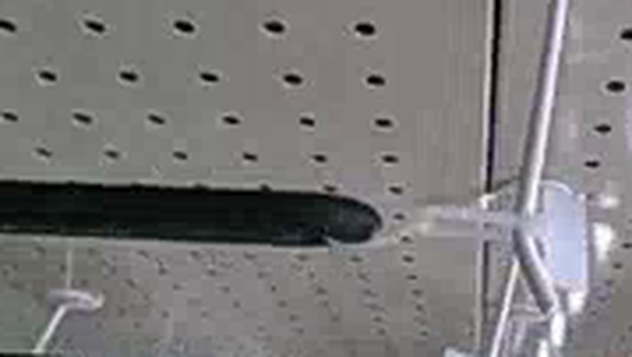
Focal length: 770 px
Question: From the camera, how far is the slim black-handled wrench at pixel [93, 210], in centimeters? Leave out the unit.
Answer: 15

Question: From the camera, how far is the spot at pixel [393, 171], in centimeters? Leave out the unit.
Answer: 32

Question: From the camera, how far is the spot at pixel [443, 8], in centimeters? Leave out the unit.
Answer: 22

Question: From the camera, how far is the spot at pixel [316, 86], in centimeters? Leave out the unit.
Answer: 27

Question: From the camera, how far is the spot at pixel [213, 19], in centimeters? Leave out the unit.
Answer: 24

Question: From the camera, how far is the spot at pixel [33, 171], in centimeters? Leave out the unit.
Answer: 36

